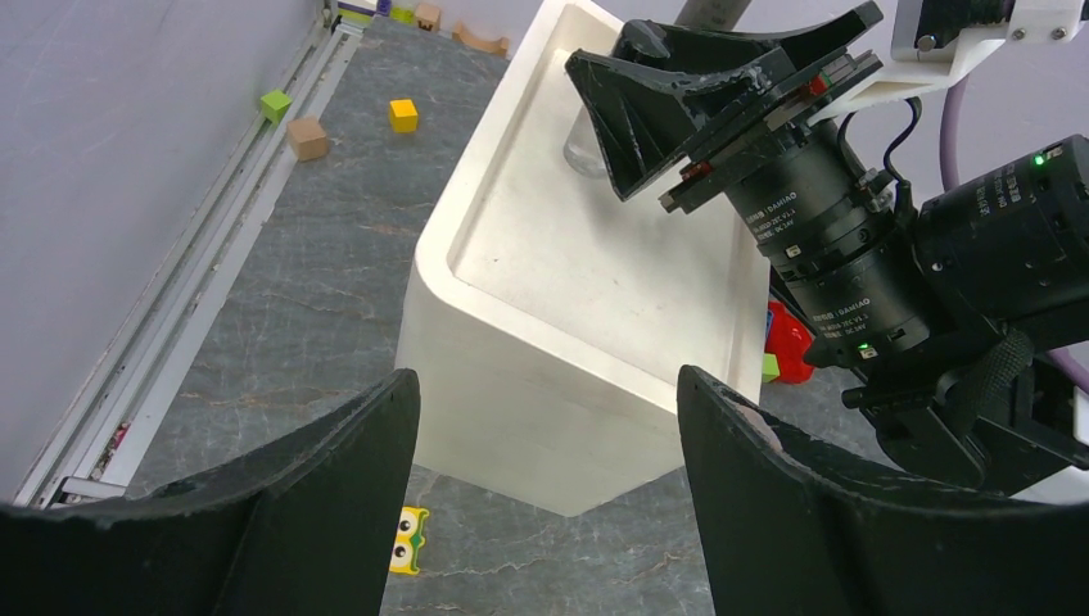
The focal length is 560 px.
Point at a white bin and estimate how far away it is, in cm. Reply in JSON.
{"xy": [579, 291], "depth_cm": 30.9}
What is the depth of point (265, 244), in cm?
52.2
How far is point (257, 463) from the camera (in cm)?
8.4
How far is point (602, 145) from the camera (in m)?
0.287
